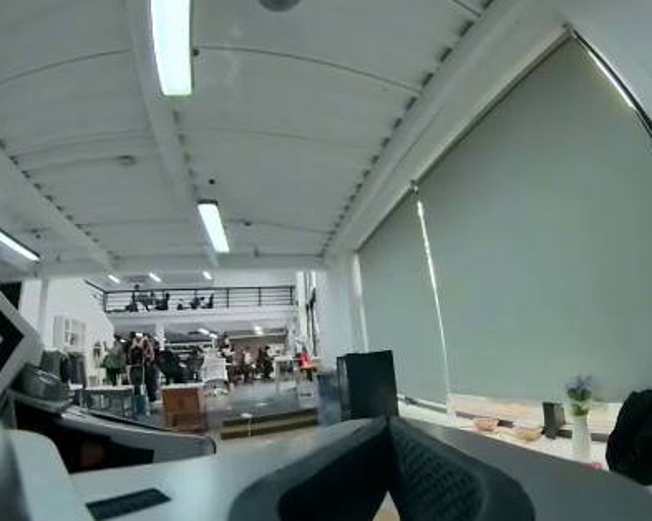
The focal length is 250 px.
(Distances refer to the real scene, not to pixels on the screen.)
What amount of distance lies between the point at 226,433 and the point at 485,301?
362.3cm

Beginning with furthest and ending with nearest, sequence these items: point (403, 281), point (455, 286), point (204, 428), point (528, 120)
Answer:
point (204, 428)
point (403, 281)
point (455, 286)
point (528, 120)

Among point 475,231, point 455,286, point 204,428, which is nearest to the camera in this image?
point 475,231

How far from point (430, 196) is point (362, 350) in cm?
228.1

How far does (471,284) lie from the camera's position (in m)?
1.496

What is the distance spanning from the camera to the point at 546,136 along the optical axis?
96.0cm

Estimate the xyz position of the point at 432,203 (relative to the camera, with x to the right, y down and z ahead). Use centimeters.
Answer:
(87.1, -50.7, 198.3)

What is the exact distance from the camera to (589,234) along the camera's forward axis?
0.740 meters

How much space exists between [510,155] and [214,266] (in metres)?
4.233

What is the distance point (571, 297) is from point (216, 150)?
2.776 metres

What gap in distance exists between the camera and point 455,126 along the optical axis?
156.8 centimetres

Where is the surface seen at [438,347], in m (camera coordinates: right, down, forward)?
(0.901, 0.708, 1.807)

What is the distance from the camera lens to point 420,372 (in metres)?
2.043

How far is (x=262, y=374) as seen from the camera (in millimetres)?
5366

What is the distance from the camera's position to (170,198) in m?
2.743

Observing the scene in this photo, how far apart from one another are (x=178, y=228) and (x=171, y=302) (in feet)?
10.928

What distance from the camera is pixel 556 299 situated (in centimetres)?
88.4

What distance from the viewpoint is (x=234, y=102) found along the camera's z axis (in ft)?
5.813

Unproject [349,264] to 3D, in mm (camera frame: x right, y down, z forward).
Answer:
(341, 58, 3766)

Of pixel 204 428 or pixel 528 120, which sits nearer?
pixel 528 120

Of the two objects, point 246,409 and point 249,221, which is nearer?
point 249,221

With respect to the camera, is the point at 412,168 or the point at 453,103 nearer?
the point at 453,103

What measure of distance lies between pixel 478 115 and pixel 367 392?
2183 mm
